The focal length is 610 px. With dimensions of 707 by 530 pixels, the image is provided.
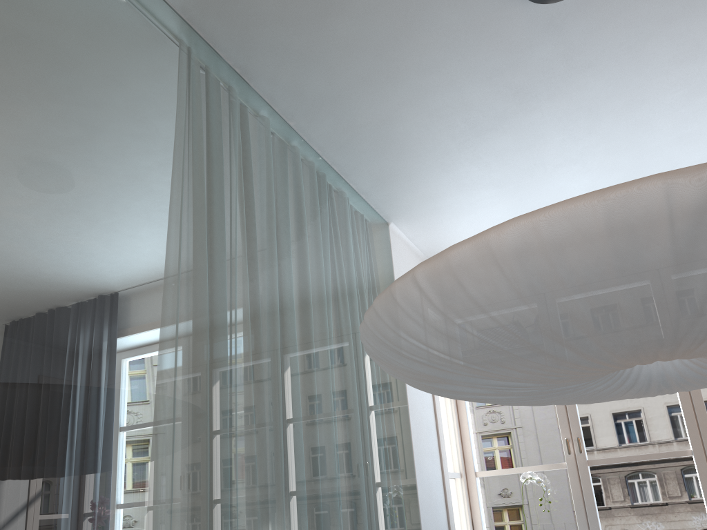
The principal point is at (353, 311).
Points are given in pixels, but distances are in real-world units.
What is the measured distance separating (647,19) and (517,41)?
0.46m

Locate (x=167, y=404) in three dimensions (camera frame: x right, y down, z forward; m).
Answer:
(-0.48, 0.24, 1.58)

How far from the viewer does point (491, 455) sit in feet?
198

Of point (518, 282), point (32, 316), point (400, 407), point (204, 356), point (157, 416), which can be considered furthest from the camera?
point (400, 407)

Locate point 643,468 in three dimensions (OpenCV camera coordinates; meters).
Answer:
(25.22, 13.73, 53.04)

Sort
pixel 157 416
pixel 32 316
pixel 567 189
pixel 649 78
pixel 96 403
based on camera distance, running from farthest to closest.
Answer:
pixel 567 189
pixel 649 78
pixel 157 416
pixel 96 403
pixel 32 316

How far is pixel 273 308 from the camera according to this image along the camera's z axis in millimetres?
2169

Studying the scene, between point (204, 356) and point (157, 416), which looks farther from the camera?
point (204, 356)

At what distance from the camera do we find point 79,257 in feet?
4.64

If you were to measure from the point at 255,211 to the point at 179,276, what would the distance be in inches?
21.6

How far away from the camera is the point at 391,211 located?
3446mm

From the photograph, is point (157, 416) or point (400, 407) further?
point (400, 407)

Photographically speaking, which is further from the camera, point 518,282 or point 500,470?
point 500,470

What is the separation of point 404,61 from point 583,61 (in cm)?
71

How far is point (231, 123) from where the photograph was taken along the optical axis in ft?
7.12

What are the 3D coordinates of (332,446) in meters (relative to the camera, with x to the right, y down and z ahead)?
(-0.08, 0.52, 2.36)

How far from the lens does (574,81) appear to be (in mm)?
2490

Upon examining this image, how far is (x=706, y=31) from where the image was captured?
2.28 meters

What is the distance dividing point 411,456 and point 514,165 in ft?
5.14

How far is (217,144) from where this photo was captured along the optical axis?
2.06 m

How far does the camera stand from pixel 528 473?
3.64 meters

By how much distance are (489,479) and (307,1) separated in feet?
203

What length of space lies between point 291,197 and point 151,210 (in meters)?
0.88
